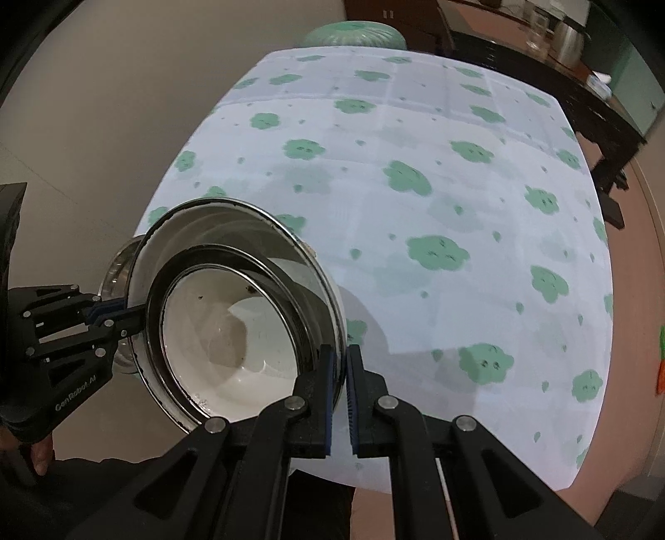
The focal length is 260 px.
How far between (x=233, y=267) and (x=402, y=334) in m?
0.181

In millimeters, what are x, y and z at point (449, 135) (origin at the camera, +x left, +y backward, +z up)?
(-174, -311, 229)

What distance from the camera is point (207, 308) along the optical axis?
0.164m

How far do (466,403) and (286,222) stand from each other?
0.294 metres

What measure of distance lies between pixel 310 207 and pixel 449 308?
0.201 meters

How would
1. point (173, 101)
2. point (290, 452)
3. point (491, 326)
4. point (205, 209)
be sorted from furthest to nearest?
point (173, 101) > point (491, 326) > point (205, 209) > point (290, 452)

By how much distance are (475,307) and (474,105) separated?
37.4 centimetres

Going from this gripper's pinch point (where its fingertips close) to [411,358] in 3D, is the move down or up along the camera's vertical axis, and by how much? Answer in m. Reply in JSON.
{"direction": "down", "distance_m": 0.036}

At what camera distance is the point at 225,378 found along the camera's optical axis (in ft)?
0.554

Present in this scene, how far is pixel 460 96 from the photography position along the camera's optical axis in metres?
0.336

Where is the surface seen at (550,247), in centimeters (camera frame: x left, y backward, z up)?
(-28.6, -24.6, 5.1)

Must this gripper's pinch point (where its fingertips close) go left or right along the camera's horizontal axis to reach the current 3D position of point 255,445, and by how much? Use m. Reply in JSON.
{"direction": "left", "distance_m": 0.022}

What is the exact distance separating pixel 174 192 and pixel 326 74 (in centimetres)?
38.0

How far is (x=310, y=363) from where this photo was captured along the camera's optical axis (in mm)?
127

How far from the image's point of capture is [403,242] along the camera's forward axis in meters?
0.278

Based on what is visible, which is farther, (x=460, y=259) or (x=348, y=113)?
(x=348, y=113)

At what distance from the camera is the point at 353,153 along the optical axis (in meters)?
0.320

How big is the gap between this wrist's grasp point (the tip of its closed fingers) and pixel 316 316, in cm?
2.3

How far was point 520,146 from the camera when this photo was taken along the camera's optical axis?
0.955 feet

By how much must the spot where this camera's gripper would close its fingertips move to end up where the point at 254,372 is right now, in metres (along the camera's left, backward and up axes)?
(0.059, -0.043, -0.026)

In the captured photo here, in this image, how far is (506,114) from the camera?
313mm

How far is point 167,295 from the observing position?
0.144 metres

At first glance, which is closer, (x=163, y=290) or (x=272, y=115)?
(x=163, y=290)

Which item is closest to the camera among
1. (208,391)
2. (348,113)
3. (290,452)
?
(290,452)

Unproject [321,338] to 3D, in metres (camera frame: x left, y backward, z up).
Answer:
(0.007, -0.131, -0.027)

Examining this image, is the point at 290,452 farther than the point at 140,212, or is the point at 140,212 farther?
the point at 140,212

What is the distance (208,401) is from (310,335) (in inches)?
3.95
